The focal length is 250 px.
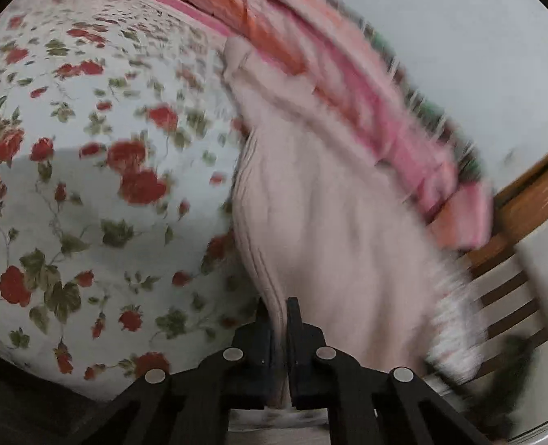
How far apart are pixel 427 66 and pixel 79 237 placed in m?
0.99

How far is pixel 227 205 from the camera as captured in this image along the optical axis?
0.432ft

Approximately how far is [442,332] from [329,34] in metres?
0.60

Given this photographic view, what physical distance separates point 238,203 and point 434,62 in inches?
37.03

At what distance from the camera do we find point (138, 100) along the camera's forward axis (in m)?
0.12

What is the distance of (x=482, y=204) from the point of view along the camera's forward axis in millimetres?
603

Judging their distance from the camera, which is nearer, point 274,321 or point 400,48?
point 274,321

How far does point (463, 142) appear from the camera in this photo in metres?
0.65

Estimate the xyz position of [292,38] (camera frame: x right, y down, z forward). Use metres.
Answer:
(0.037, -0.386, 0.417)

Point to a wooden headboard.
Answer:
(532,199)

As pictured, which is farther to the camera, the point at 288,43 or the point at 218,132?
the point at 288,43

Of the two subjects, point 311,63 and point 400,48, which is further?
point 400,48

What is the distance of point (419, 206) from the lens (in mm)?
725

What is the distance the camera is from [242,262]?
12.4 centimetres

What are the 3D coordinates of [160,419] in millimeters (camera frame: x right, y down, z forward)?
(-31, 51, 46)

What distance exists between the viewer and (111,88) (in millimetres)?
109

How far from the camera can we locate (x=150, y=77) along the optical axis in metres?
0.14

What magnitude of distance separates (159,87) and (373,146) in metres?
0.58
